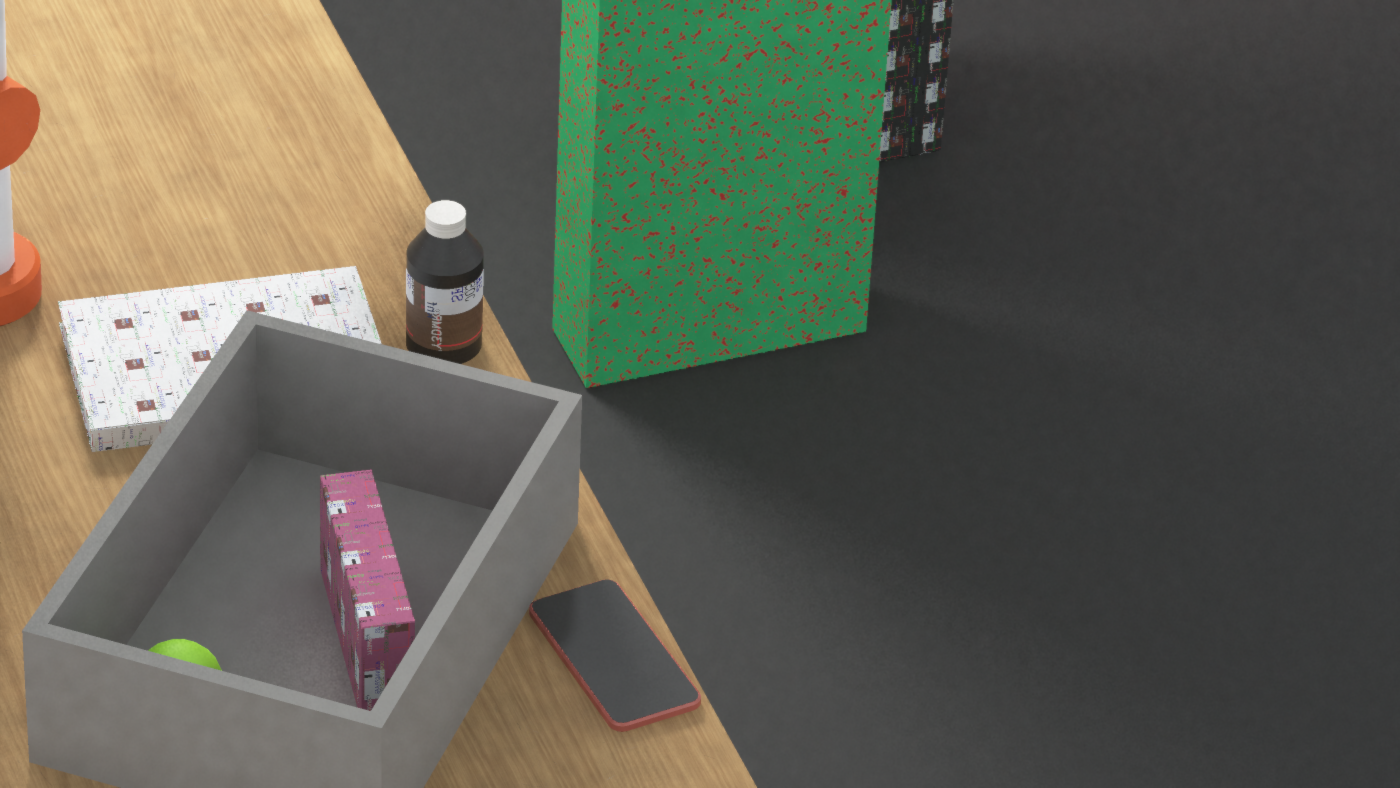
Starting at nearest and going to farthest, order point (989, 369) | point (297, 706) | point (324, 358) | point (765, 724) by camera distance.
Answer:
1. point (297, 706)
2. point (324, 358)
3. point (765, 724)
4. point (989, 369)

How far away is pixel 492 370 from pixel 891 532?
109.2 cm

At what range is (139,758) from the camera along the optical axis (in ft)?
11.573

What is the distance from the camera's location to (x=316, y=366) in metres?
3.767

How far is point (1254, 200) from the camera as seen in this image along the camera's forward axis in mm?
5394

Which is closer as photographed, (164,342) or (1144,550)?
(164,342)

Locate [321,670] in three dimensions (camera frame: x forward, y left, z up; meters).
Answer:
(3.648, 0.265, -0.194)

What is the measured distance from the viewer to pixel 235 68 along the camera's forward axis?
4.219 meters

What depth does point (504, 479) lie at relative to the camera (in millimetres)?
3770

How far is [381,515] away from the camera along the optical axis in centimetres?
364.4

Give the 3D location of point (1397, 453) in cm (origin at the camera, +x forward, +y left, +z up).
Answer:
(507.7, -68.1, -5.8)

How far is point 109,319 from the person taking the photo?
12.862 ft

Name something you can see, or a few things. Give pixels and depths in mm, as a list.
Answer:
- box (363,583): 3587 mm

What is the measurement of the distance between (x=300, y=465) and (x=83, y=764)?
14.25 inches

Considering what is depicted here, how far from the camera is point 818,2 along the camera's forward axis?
16.104 feet

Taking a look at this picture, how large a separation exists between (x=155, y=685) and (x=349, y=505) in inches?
9.41

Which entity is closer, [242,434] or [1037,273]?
[242,434]

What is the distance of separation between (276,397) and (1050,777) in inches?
45.05
